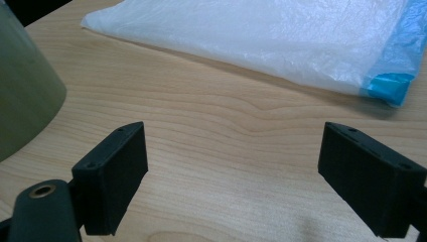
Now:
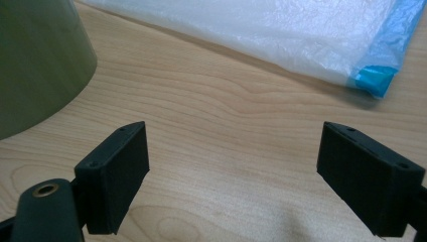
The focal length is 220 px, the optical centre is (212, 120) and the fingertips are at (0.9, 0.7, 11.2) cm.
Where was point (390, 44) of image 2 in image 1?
[405, 46]
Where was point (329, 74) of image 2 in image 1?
[340, 85]
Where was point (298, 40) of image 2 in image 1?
[305, 53]
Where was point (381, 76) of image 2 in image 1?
[395, 84]
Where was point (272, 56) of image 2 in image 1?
[280, 70]
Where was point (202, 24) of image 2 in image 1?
[210, 44]
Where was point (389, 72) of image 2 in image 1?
[403, 79]
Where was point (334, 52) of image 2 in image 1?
[344, 62]
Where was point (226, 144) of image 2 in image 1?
[237, 165]
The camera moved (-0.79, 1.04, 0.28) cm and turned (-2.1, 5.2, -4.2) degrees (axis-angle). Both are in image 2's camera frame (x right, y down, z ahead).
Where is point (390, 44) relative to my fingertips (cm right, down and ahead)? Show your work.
In image 1: (405, 46)
Lens distortion: small
With the camera's turn undone = (405, 46) rotated by (2.1, -5.2, 4.2) degrees = (379, 55)
Shift in x = 379 - 390 = -11 px
Pixels from centre = 379 - 212 = 167 px
Depth = (focal length × move right - pixels from centre × move ahead) / shift = (220 × (-0.79) - 167 × 0.28) / (-11) = (-173.8 - 46.76) / (-11) = -220.56 / (-11) = 20.1 cm
Right of the camera = (x - centre x) × depth / focal length = (390 - 212) × 20.1 / 220 = 16.3 cm
Down from the camera = (y - centre y) × depth / focal length = (44 - 120) × 20.1 / 220 = -6.9 cm
From the fingertips = (right, down, depth) - fingertips = (16.3, -6.9, 20.1) - (0.9, 0.7, 11.2) = (15.4, -7.6, 8.9) cm
Between the fingers? no
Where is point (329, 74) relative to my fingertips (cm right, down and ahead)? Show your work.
In image 1: (340, 85)
Lens distortion: small
With the camera's turn undone = (340, 85) rotated by (2.1, -5.2, 4.2) degrees = (318, 87)
Shift in y = 87 - 74 = 13 px
Pixels from centre = 87 - 120 = -33 px
Depth = (focal length × move down - pixels from centre × move ahead) / shift = (220 × 1.04 - (-33) × 0.28) / 13 = (228.8 - (-9.24)) / 13 = 238.04 / 13 = 18.3 cm
Right of the camera = (x - centre x) × depth / focal length = (329 - 212) × 18.3 / 220 = 9.7 cm
Down from the camera = (y - centre y) × depth / focal length = (74 - 120) × 18.3 / 220 = -3.8 cm
From the fingertips = (right, down, depth) - fingertips = (9.7, -3.8, 18.3) - (0.9, 0.7, 11.2) = (8.8, -4.5, 7.1) cm
Between the fingers? no
